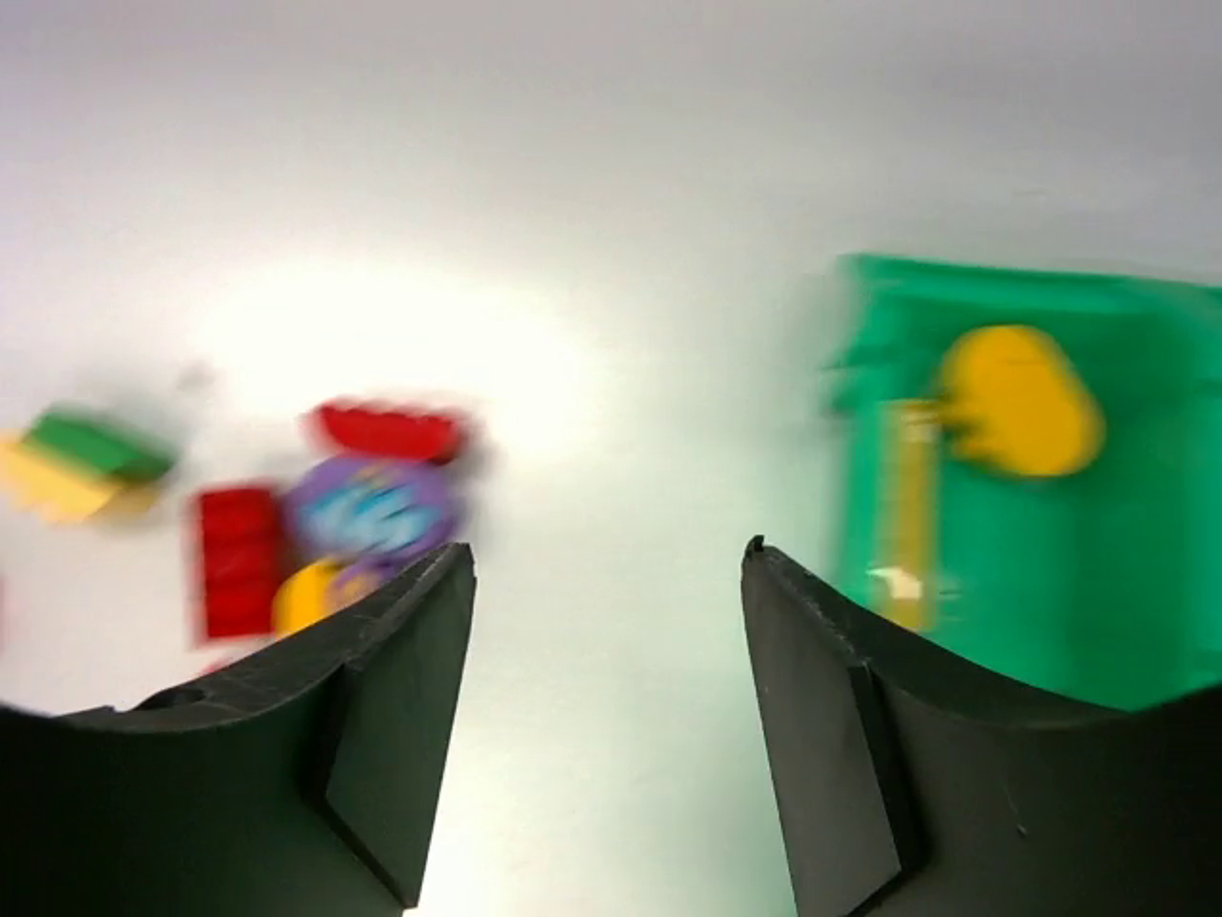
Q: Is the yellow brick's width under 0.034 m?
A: Nope
